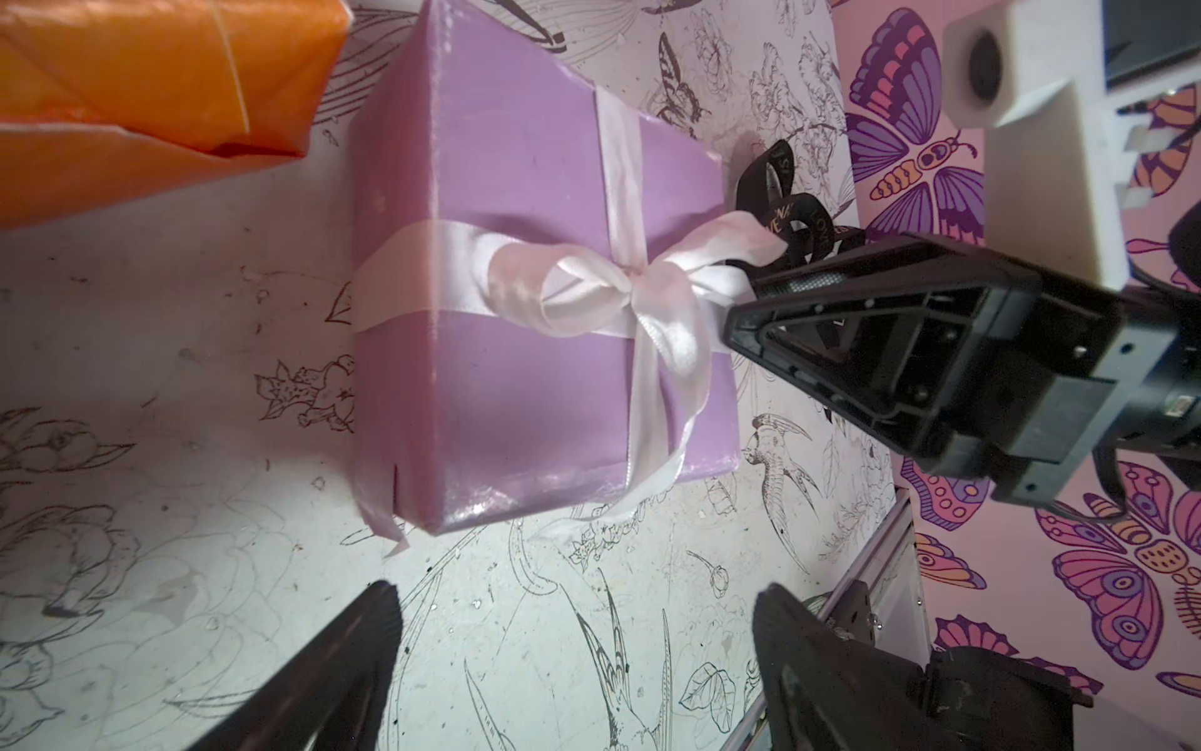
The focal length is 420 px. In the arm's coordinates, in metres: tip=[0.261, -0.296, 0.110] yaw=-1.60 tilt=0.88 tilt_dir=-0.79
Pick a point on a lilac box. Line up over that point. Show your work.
Lilac box: pixel (494, 408)
Going straight down, the gripper lands at: (423, 527)
Offset right in the picture ≈ -0.011 m, ignoring height (the point only appears right of the landing spot because of the viewpoint)
Offset up in the picture ≈ 0.043 m
Picture right, in the arm's axes = (cos(yaw), sin(yaw)) = (cos(-1.60), sin(-1.60)) = (-0.029, -1.000)
Picture up, in the arm's axes = (-sin(yaw), cos(yaw)) = (1.000, -0.029)
Move = offset right × picture right + offset up × picture up = -0.011 × (-0.029, -1.000) + 0.043 × (1.000, -0.029) = (0.043, 0.010) m
Target = tip + move = (0.261, -0.296) + (0.043, 0.010) = (0.304, -0.286) m
Length of the move = √(0.043² + 0.010²) = 0.044 m
Lined up to begin with (within 0.02 m)? 0.044 ≥ 0.02, so no
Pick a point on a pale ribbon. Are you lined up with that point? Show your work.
Pale ribbon: pixel (560, 290)
Going straight down, the gripper lands at: (423, 527)
Offset right in the picture ≈ 0.004 m
Offset up in the picture ≈ 0.073 m
Picture right, in the arm's axes = (cos(yaw), sin(yaw)) = (cos(-1.60), sin(-1.60)) = (-0.029, -1.000)
Picture up, in the arm's axes = (-sin(yaw), cos(yaw)) = (1.000, -0.029)
Move = offset right × picture right + offset up × picture up = 0.004 × (-0.029, -1.000) + 0.073 × (1.000, -0.029) = (0.073, -0.006) m
Target = tip + move = (0.261, -0.296) + (0.073, -0.006) = (0.334, -0.302) m
Length of the move = √(0.073² + (-0.006)²) = 0.073 m
Lined up (within 0.02 m)? 0.073 ≥ 0.02, so no
